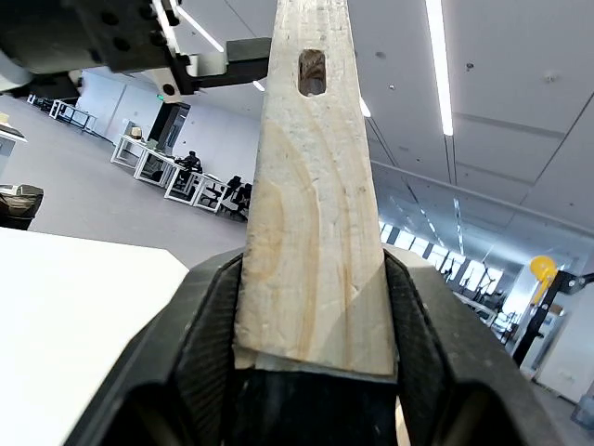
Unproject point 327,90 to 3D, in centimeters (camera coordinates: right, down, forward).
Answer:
(0.8, -5.2, 10.1)

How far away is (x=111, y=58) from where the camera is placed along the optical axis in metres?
0.128

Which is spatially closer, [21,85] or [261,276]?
[261,276]

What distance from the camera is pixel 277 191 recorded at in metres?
0.088

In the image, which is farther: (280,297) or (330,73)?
(330,73)

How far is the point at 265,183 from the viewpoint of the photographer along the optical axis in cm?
8.9

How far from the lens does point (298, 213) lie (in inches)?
3.35

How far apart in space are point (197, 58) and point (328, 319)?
168 millimetres

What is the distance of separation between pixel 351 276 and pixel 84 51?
0.519 feet

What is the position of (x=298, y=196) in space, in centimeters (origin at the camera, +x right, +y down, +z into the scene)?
(-0.2, -1.3, 8.7)

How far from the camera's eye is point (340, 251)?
0.265 ft

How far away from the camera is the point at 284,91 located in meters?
0.101

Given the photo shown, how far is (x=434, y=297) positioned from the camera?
6.2 centimetres

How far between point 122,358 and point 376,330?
2.23 inches

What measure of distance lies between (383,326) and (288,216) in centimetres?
4.1

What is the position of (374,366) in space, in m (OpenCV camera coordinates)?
(0.017, 0.032, 0.069)

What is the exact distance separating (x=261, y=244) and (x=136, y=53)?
0.386ft

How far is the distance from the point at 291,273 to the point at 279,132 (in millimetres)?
49

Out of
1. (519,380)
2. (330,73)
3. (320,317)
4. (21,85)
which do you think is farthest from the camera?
(21,85)

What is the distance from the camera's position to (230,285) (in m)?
0.074

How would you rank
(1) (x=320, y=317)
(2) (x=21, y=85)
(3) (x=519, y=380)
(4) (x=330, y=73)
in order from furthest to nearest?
(2) (x=21, y=85)
(4) (x=330, y=73)
(1) (x=320, y=317)
(3) (x=519, y=380)

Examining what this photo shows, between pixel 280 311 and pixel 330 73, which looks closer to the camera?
pixel 280 311

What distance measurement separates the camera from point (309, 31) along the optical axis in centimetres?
11.2
